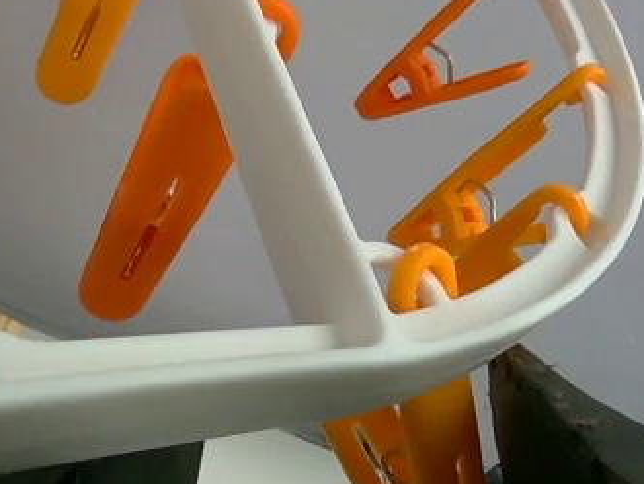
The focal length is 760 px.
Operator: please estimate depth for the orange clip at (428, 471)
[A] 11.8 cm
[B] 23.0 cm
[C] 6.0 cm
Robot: A
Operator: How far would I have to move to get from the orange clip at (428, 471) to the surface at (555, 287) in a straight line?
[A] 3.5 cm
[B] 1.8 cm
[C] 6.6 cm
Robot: A
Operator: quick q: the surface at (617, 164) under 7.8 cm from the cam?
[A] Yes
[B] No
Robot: B
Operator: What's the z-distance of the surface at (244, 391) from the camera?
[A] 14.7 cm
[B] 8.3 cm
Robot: B
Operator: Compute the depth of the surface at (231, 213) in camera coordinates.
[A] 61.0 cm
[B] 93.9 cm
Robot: A
